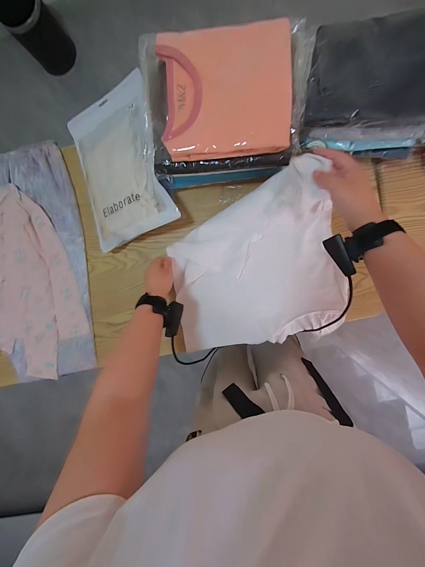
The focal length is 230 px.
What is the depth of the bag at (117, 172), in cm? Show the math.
Opposite edges: (138, 69), (103, 252)
Physical span: about 44.4 cm
Apparent span = sqrt((138 - 103)^2 + (252 - 69)^2) = 186 px
Distance from the camera = focal length * physical span / apparent span = 230 * 44.4 / 186 = 54.9 cm
